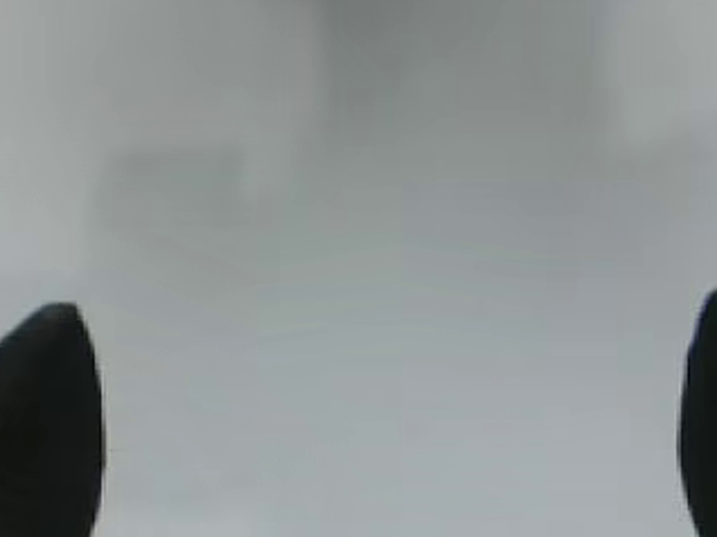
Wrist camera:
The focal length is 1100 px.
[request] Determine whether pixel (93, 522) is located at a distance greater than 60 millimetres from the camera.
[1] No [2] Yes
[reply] 2
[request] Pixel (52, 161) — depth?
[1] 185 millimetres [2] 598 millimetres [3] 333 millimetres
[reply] 1
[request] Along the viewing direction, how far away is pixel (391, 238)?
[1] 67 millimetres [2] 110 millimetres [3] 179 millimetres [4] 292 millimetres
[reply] 3
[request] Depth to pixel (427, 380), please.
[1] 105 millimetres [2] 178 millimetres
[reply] 2
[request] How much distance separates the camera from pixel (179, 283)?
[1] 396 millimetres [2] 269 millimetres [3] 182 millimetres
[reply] 3
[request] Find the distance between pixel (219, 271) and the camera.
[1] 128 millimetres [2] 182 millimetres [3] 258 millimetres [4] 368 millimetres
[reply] 2
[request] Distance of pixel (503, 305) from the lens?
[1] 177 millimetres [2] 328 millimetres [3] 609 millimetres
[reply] 1
